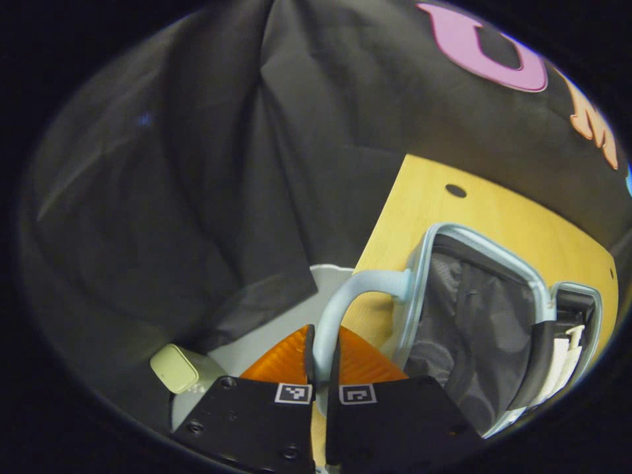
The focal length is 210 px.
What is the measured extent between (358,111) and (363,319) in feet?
1.754

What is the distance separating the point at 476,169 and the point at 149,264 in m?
0.876

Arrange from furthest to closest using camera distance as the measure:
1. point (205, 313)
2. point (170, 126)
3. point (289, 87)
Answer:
point (205, 313)
point (289, 87)
point (170, 126)

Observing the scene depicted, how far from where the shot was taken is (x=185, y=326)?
548 millimetres

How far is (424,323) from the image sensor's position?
187 millimetres

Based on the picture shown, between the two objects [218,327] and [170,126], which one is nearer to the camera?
[170,126]

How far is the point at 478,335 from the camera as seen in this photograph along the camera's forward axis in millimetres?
159

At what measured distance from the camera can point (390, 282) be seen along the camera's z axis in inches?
6.01

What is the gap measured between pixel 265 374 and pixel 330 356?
0.133 feet

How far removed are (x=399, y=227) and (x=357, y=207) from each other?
400 mm

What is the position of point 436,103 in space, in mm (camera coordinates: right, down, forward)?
(279, -362, 339)

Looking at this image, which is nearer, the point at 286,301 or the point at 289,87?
the point at 289,87

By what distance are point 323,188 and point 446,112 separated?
1.520 feet

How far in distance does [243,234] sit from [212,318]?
388 millimetres

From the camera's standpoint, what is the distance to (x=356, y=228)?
79.9 cm

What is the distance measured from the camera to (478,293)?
0.196 meters

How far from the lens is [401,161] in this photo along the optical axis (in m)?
0.527

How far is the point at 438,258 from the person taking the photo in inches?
8.58

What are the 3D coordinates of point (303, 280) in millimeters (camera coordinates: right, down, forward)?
(-55, 210, 873)

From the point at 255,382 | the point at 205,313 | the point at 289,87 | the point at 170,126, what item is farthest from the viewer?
the point at 205,313

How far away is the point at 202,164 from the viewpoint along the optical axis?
0.405m

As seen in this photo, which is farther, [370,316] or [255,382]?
[370,316]

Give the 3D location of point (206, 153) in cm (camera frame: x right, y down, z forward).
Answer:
(-25.0, -21.4, 39.7)
